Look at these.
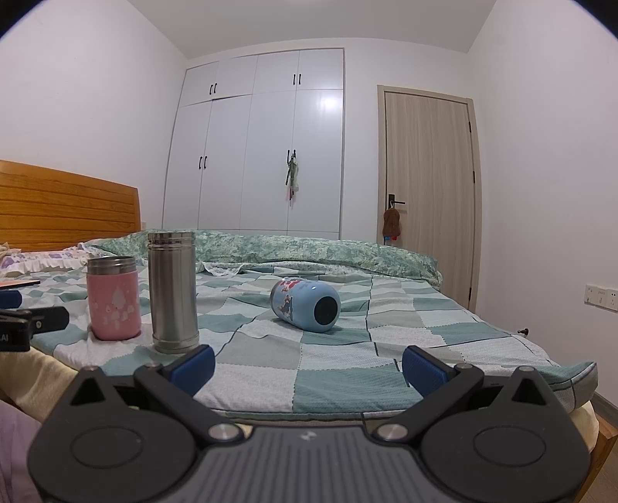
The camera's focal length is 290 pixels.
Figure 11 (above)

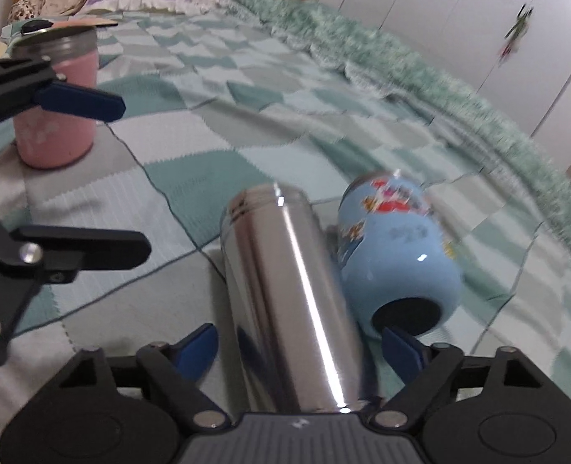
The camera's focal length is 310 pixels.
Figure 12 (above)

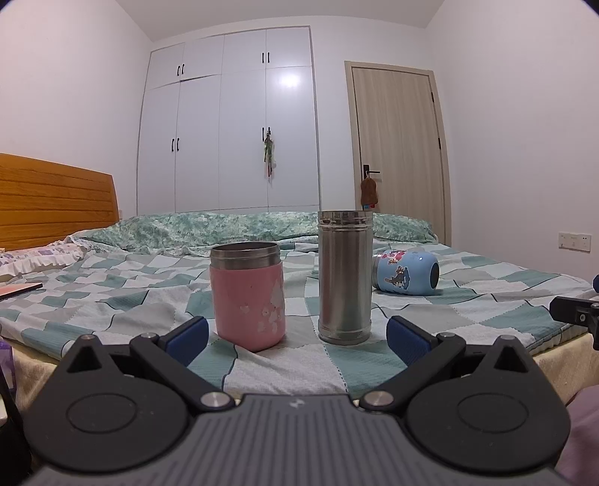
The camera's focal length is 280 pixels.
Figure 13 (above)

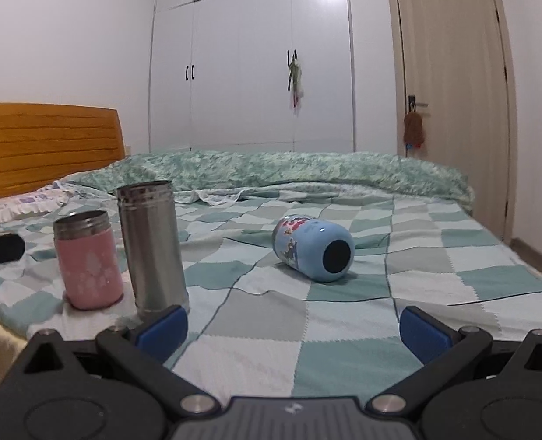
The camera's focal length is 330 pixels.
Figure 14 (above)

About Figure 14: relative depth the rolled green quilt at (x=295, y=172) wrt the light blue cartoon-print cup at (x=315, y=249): 75.1 centimetres.
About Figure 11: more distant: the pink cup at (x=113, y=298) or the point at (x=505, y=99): The point at (x=505, y=99).
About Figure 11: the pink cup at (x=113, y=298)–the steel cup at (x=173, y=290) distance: 9.9 centimetres.
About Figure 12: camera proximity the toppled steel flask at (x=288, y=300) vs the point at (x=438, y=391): The point at (x=438, y=391).
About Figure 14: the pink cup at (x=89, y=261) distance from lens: 33.8 centimetres.
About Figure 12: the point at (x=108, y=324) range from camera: 14.3 centimetres.
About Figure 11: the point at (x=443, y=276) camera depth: 224.9 centimetres.
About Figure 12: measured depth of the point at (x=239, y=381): 14.7 centimetres.
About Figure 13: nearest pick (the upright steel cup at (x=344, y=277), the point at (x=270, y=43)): The upright steel cup at (x=344, y=277).
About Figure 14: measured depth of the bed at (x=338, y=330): 28.7 centimetres.
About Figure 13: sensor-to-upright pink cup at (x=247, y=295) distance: 27.5 centimetres.
